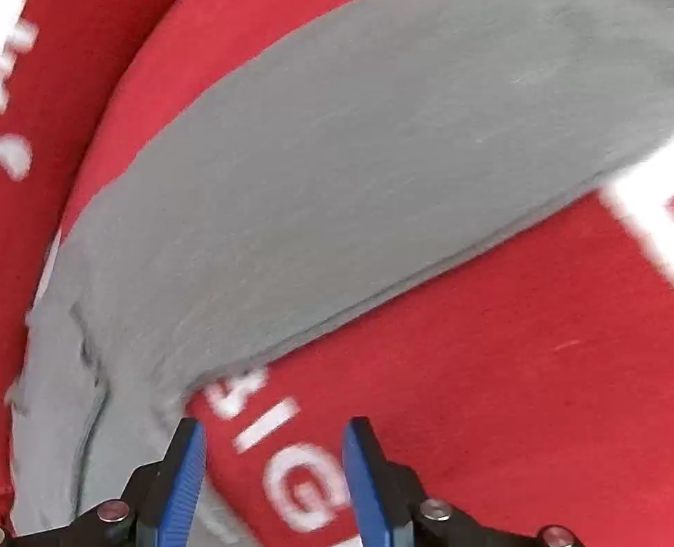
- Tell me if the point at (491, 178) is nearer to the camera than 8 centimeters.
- no
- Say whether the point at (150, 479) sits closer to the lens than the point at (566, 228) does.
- yes
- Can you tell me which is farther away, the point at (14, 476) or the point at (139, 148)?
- My answer is the point at (14, 476).
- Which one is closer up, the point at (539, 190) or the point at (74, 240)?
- The nearer one is the point at (539, 190).
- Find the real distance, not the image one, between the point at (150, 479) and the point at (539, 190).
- Just about 13 centimeters.
